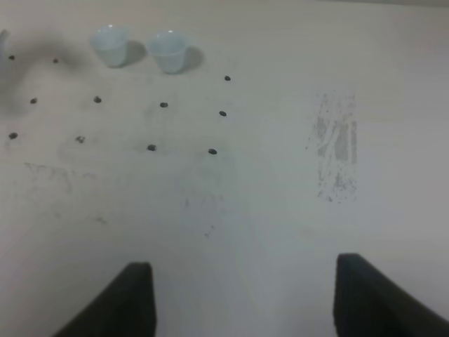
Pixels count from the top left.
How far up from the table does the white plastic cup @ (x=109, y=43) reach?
roughly 4.7cm
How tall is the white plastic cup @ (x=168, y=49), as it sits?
roughly 4.3cm
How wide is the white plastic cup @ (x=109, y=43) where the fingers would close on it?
roughly 4.5cm
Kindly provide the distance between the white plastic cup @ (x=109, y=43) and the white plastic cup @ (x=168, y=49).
roughly 8.2cm
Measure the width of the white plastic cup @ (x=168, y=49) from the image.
roughly 5.1cm
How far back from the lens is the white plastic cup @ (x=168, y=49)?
roughly 57.4cm
